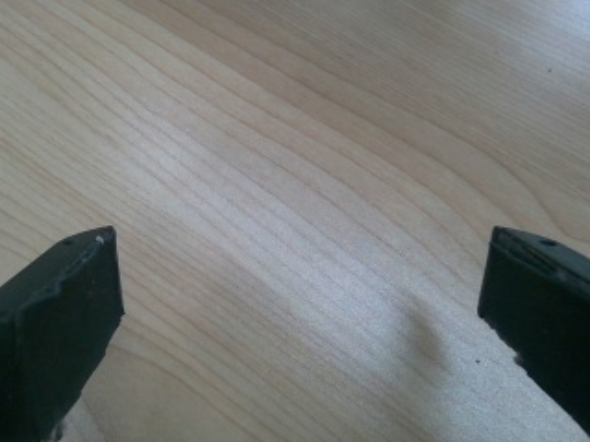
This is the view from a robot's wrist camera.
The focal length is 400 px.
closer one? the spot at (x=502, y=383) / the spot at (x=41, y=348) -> The spot at (x=41, y=348)
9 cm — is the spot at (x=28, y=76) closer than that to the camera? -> No
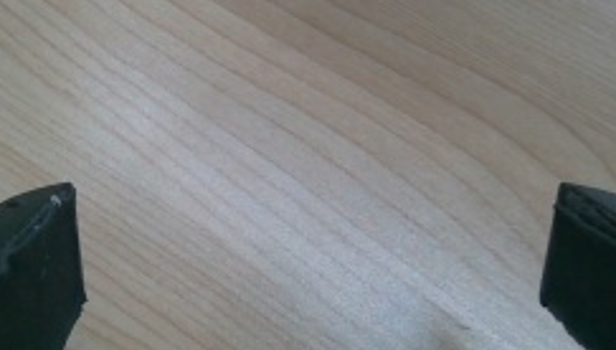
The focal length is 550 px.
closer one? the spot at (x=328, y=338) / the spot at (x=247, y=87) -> The spot at (x=328, y=338)
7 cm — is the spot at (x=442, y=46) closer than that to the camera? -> No
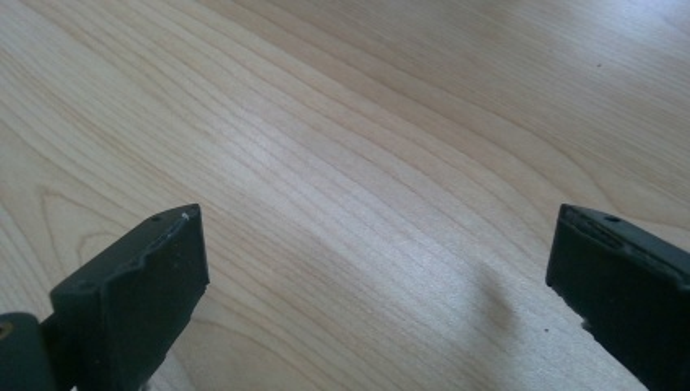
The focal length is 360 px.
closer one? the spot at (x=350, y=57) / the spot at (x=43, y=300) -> The spot at (x=43, y=300)
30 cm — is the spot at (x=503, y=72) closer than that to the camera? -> Yes
